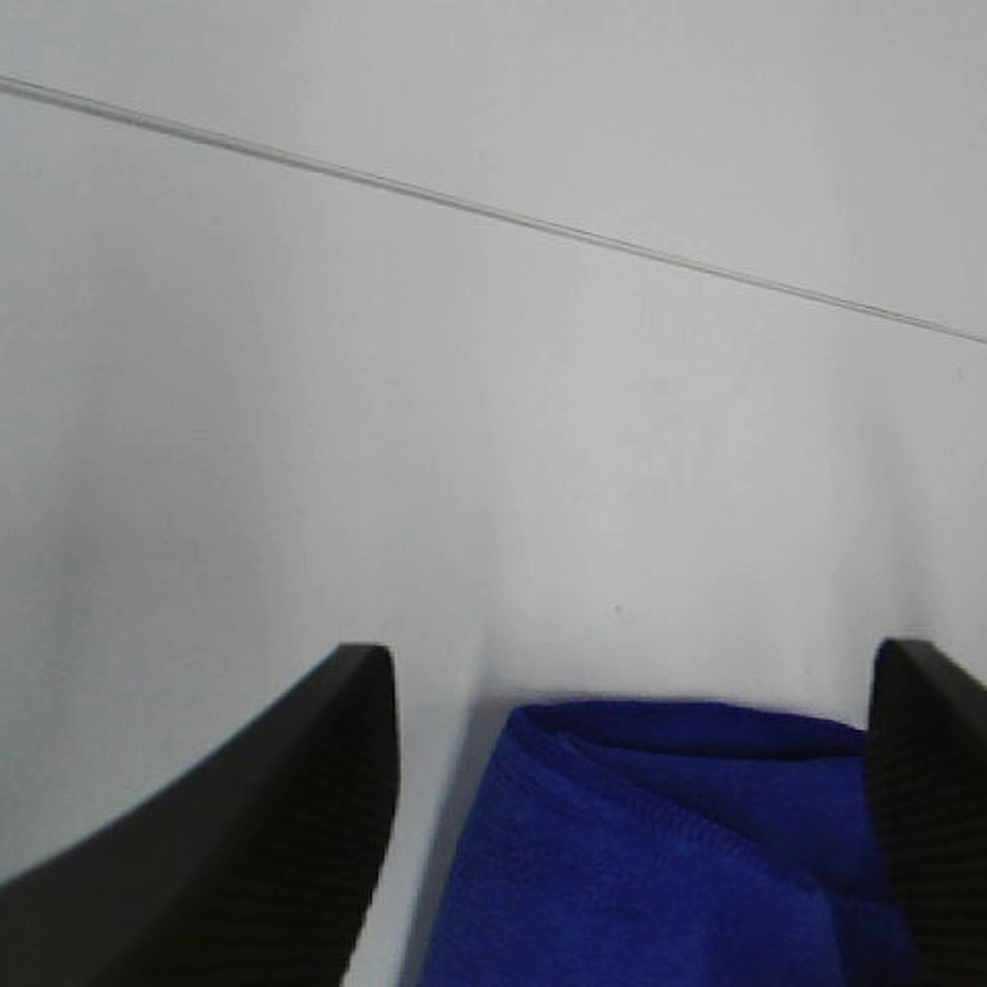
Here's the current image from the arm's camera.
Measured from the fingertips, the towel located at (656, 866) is 15.7 cm away.
